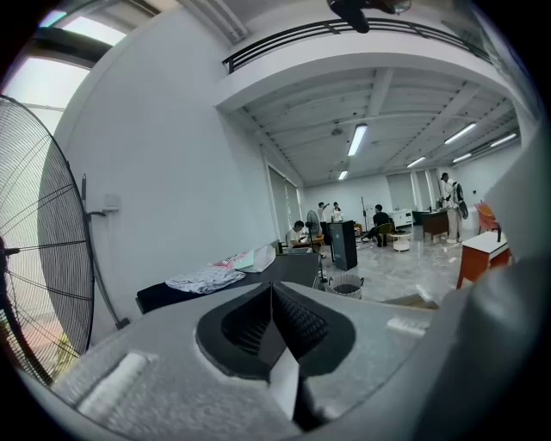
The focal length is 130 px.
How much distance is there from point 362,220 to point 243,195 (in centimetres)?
458.8

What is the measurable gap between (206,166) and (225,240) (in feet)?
2.144

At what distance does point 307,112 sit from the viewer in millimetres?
1661

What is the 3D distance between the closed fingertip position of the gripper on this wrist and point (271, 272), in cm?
37.3

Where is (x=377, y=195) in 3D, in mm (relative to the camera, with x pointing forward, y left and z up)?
(4084, -3963, 851)

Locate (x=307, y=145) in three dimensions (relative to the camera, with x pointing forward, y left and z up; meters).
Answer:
(2.674, -0.804, 1.649)

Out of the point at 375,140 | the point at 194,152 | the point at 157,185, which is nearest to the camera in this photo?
the point at 157,185

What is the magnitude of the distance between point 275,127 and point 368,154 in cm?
317.4

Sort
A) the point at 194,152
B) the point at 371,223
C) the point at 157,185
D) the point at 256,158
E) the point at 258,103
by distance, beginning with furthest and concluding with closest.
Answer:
the point at 371,223, the point at 256,158, the point at 258,103, the point at 194,152, the point at 157,185

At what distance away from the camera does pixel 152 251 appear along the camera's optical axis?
0.534m

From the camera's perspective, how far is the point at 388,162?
3.616 m

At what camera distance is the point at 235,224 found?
1.236m

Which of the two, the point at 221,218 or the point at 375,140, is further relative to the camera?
the point at 375,140

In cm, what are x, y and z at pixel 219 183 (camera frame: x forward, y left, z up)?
(109.9, 47.8, 30.3)

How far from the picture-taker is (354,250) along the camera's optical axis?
8.204 ft

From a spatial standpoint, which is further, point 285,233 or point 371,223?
point 371,223

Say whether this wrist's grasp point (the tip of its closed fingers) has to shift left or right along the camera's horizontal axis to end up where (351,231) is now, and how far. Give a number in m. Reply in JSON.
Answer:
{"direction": "right", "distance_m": 1.687}

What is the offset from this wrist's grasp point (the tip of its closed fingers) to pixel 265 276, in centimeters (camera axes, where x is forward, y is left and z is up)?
(31.3, 3.1, -15.1)

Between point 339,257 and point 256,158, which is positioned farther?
point 339,257

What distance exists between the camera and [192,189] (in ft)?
2.751

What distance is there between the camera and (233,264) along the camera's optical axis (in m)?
0.489

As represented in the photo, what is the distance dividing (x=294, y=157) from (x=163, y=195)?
320.6 cm

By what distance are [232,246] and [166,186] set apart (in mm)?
730

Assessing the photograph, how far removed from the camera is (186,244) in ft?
2.422

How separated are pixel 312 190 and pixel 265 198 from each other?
3381mm

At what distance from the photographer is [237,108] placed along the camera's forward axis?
121.8cm

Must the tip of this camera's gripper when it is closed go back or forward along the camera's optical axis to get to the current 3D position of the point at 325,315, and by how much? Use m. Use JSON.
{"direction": "back", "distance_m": 0.055}
